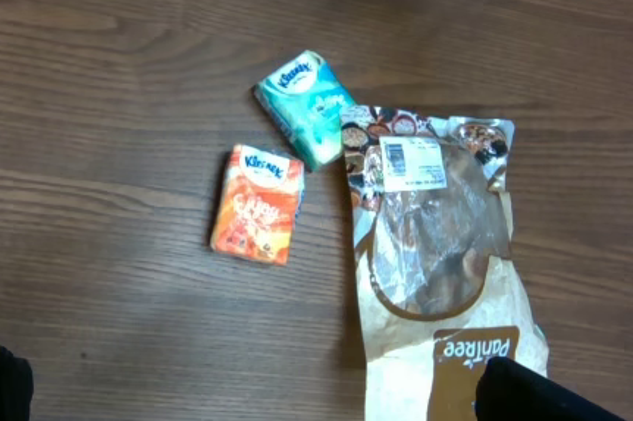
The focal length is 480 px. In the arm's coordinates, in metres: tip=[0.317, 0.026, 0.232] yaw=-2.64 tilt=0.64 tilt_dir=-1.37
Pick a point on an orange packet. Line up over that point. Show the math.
Orange packet: at (263, 187)
Spot straight below the gripper: (170, 308)
Offset right in the image ≈ 0.056 m
Offset up in the image ≈ 0.081 m
Image right, in the arm's axes = (cos(yaw), sin(yaw)) = (cos(-2.64), sin(-2.64)) = (-0.877, -0.481)
Image up, in the arm's axes = (-sin(yaw), cos(yaw)) = (0.481, -0.877)
Move = offset right × image right + offset up × image up = 0.056 × (-0.877, -0.481) + 0.081 × (0.481, -0.877) = (-0.010, -0.098) m
Goal = tip + move = (0.317, 0.026) + (-0.010, -0.098) = (0.307, -0.072) m
Distance to move = √((-0.010)² + (-0.098)²) = 0.099 m
Lined up before the move (within 0.02 m)? 0.099 ≥ 0.02, so no
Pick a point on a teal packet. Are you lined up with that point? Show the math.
Teal packet: at (301, 96)
Spot straight below the gripper: (170, 308)
Offset right in the image ≈ 0.084 m
Offset up in the image ≈ 0.149 m
Image right, in the arm's axes = (cos(yaw), sin(yaw)) = (cos(-2.64), sin(-2.64)) = (-0.877, -0.481)
Image up, in the arm's axes = (-sin(yaw), cos(yaw)) = (0.481, -0.877)
Move = offset right × image right + offset up × image up = 0.084 × (-0.877, -0.481) + 0.149 × (0.481, -0.877) = (-0.002, -0.171) m
Goal = tip + move = (0.317, 0.026) + (-0.002, -0.171) = (0.315, -0.145) m
Distance to move = √((-0.002)² + (-0.171)²) = 0.171 m
Lined up (within 0.02 m)? 0.171 ≥ 0.02, so no
